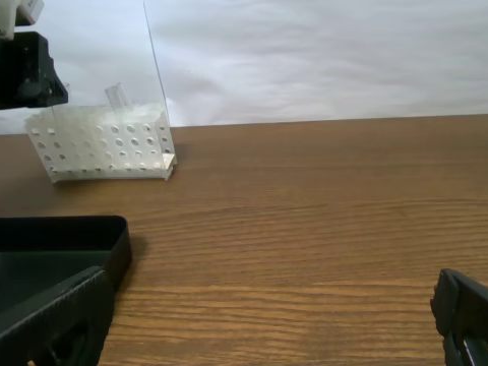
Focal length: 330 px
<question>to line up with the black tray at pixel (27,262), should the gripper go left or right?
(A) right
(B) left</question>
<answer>B</answer>
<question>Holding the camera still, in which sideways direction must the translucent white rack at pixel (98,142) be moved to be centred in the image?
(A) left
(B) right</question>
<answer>B</answer>
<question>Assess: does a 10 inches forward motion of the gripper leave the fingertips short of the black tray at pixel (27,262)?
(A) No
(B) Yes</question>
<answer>A</answer>
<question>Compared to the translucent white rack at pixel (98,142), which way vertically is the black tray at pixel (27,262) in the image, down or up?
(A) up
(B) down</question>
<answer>B</answer>
